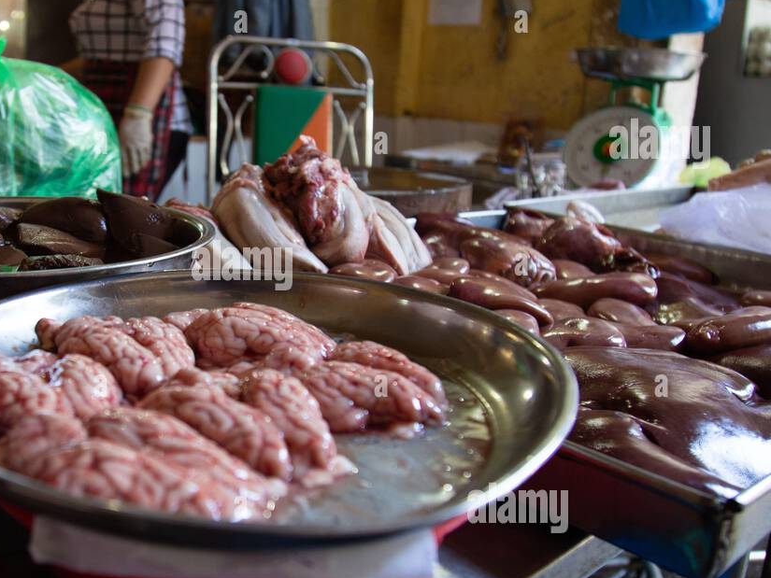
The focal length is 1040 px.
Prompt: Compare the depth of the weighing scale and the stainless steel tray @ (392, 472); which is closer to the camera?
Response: The stainless steel tray.

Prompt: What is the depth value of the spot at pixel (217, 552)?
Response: 49.5 cm.

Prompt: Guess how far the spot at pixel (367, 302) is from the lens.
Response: 80.4 cm.

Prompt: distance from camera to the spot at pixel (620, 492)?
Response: 65.4 cm.

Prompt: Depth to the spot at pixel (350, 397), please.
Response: 65.6 cm.

